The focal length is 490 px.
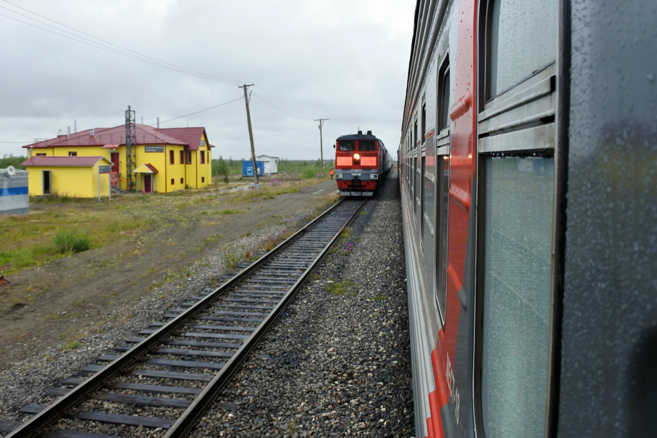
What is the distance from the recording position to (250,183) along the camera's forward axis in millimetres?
47562

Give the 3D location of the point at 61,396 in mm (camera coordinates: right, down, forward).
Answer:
(-2609, 1733, 4766)

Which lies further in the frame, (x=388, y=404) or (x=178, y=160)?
(x=178, y=160)

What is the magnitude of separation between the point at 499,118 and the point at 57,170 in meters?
35.8

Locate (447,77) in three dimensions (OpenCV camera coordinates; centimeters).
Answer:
(62, -74, 254)

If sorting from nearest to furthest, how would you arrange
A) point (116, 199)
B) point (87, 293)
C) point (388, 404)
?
point (388, 404)
point (87, 293)
point (116, 199)

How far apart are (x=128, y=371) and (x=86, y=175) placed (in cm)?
2941

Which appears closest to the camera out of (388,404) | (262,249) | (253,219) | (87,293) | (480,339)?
(480,339)

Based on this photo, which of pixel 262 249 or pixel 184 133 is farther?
pixel 184 133

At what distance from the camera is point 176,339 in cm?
609

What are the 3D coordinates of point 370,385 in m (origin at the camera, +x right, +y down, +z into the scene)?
(0.42, 1.66, 4.86)

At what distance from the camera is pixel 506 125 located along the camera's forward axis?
1.07 m

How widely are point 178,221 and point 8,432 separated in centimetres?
1473

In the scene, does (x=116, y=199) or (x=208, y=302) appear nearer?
(x=208, y=302)

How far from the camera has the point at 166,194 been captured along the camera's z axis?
3619 cm

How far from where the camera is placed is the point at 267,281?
8703mm

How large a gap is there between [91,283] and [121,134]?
1356 inches

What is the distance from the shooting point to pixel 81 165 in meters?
31.0

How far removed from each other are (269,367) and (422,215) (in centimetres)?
247

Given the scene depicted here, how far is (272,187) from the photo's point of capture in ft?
115

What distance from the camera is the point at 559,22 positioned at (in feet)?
2.27

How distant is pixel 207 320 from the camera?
679 centimetres

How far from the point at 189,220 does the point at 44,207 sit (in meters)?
13.4
